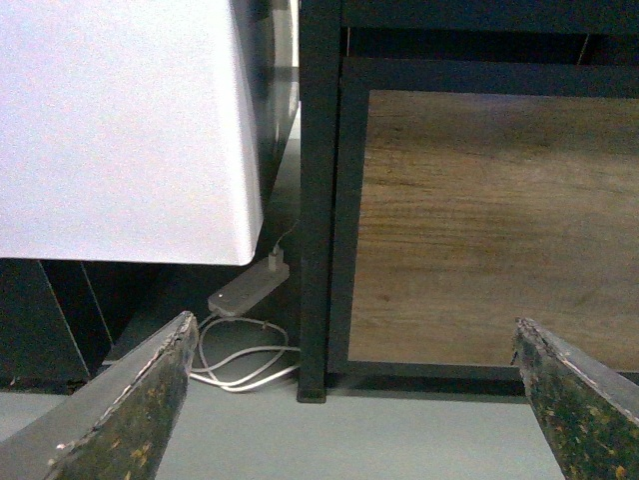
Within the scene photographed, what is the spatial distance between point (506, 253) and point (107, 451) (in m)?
0.51

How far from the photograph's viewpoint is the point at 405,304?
558 mm

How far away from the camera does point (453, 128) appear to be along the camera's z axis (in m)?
0.42

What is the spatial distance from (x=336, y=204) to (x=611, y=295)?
0.40m

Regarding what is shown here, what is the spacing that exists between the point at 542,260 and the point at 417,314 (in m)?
0.18

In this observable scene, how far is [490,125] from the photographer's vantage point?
41.7 centimetres

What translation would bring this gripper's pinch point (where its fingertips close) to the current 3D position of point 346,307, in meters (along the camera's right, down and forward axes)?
(0.031, 0.068, 0.465)

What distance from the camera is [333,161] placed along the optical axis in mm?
441

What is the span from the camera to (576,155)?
0.43 meters

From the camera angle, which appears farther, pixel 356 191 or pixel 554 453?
pixel 356 191

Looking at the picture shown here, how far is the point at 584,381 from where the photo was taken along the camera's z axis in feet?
0.25

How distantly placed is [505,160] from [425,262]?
0.510ft

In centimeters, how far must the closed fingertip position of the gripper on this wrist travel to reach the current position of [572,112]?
42.5

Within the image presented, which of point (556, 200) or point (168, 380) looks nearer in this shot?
point (168, 380)

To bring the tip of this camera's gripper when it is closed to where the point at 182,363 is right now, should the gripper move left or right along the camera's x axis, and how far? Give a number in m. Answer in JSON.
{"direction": "left", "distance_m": 0.040}

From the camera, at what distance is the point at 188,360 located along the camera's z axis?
0.09 metres

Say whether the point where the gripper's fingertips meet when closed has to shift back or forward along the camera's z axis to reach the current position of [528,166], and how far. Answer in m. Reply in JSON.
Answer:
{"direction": "forward", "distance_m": 0.336}

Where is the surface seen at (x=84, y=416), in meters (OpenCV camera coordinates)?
(-0.038, 0.028, 0.064)

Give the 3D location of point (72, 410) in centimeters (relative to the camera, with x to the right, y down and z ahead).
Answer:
(-4.1, 2.7, 6.5)

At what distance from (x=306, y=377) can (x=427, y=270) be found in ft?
0.98

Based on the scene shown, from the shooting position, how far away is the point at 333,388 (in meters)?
0.74

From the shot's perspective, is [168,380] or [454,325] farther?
[454,325]

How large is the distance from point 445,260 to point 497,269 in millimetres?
70

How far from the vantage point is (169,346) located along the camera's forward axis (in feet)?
0.27

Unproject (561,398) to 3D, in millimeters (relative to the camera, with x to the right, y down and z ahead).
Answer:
(50, 32, 82)
